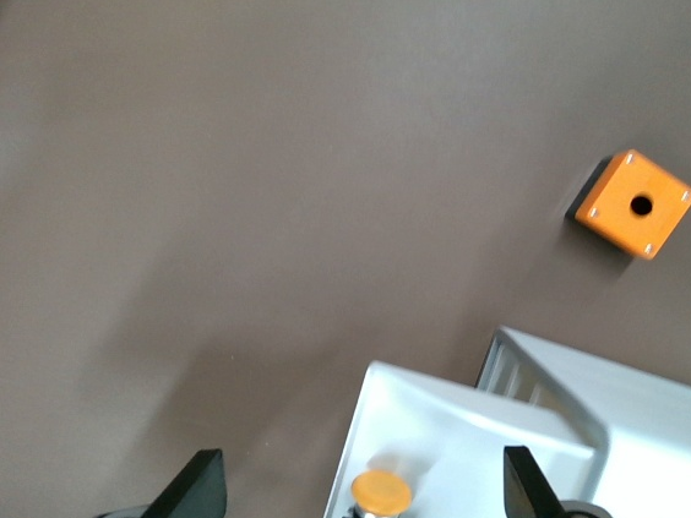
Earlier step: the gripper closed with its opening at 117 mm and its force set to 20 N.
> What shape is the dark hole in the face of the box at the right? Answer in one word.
Round
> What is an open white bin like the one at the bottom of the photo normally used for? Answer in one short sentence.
It is used for holding or storing things.
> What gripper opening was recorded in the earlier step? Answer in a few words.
117 mm
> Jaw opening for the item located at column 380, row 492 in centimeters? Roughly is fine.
3 centimetres
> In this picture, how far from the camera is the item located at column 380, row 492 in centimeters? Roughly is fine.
30 centimetres
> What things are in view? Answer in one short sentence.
There is an orange box with a dark hole, two white containers, a small item with a round orange top, and dark gripper fingers over a brownish-grey surface.
